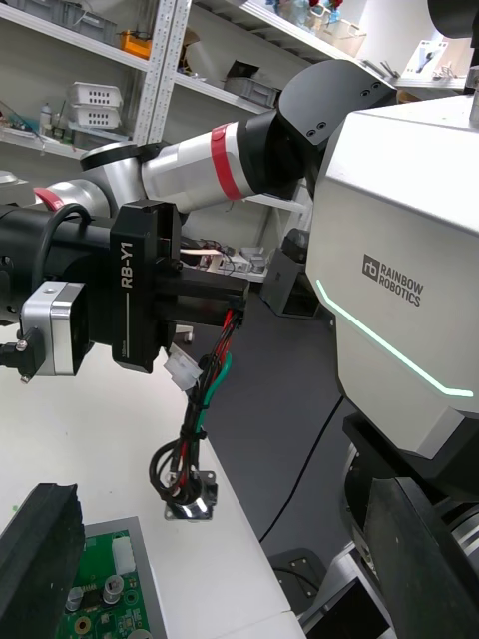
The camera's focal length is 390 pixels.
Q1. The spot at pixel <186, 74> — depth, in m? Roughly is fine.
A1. 2.70 m

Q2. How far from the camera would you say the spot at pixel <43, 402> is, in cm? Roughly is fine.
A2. 64 cm

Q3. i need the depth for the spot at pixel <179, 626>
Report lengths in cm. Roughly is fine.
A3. 41 cm

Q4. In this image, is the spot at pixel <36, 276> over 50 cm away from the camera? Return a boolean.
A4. false

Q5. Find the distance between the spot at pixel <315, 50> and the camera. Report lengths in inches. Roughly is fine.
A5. 114 in

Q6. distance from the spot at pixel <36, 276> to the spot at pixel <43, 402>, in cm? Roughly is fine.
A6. 49 cm

